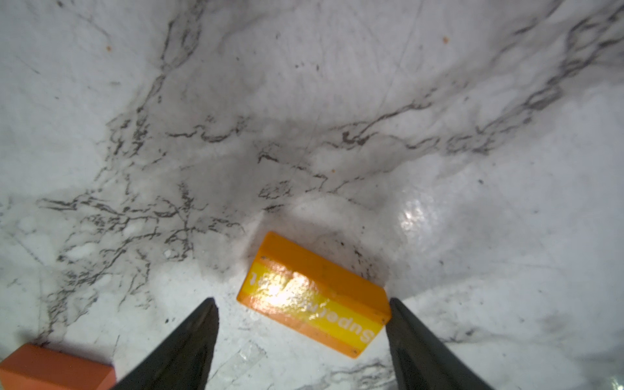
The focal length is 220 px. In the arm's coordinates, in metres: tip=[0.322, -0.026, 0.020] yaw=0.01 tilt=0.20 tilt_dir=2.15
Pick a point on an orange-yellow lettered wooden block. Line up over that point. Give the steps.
Orange-yellow lettered wooden block: at (304, 291)
Spot straight below the gripper: (301, 311)
Offset right in the picture ≈ 0.002 m
Offset up in the picture ≈ 0.015 m
Picture right, in the arm's axes = (cos(yaw), sin(yaw)) = (cos(0.01), sin(0.01)) = (1.000, 0.010)
Picture up, in the arm's axes = (-sin(yaw), cos(yaw)) = (-0.010, 1.000)
Move = offset right × picture right + offset up × picture up = 0.002 × (1.000, 0.010) + 0.015 × (-0.010, 1.000) = (0.002, 0.015) m
New position = tip + move = (0.322, -0.026) + (0.002, 0.015) = (0.324, -0.011) m
Length of the move = √(0.002² + 0.015²) = 0.015 m
Lined up before the move (within 0.02 m)? 0.015 < 0.02, so yes
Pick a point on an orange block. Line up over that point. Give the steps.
Orange block: at (48, 369)
Spot straight below the gripper: (301, 311)
Offset right in the picture ≈ -0.151 m
Offset up in the picture ≈ -0.057 m
Picture right, in the arm's axes = (cos(yaw), sin(yaw)) = (cos(0.01), sin(0.01)) = (1.000, 0.010)
Picture up, in the arm's axes = (-sin(yaw), cos(yaw)) = (-0.010, 1.000)
Move = offset right × picture right + offset up × picture up = -0.151 × (1.000, 0.010) + (-0.057) × (-0.010, 1.000) = (-0.150, -0.059) m
New position = tip + move = (0.322, -0.026) + (-0.150, -0.059) = (0.172, -0.085) m
Length of the move = √((-0.150)² + (-0.059)²) = 0.161 m
Lined up before the move (within 0.02 m)? 0.161 ≥ 0.02, so no
